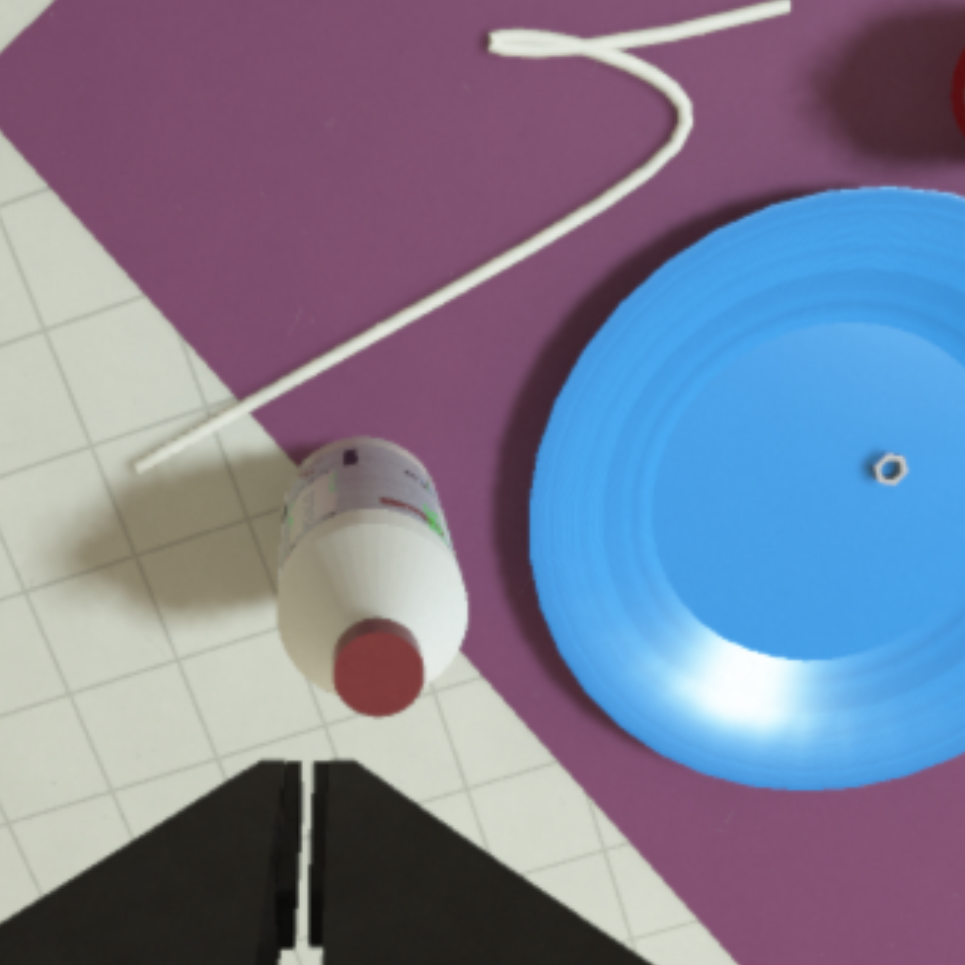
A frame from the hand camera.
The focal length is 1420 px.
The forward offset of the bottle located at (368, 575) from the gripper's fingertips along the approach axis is 0.33 metres.
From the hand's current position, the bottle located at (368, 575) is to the right.
